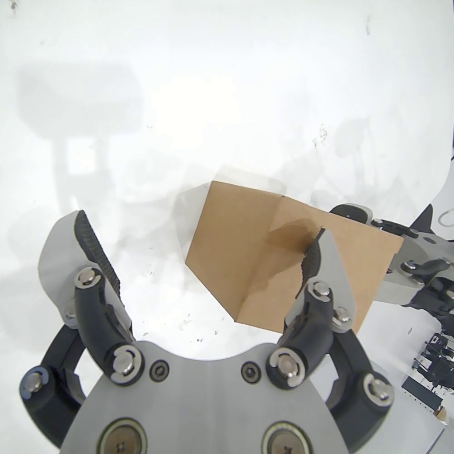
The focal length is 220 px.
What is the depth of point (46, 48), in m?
0.115
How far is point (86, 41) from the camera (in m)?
0.123
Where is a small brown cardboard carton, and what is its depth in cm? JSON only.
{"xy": [251, 239], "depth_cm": 13.3}
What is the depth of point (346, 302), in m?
0.082
